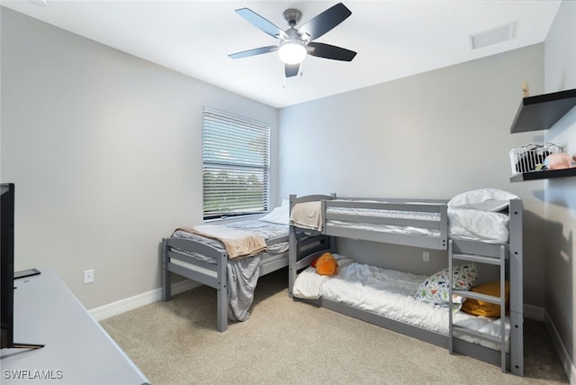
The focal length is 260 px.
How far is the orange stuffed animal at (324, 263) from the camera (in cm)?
285.2
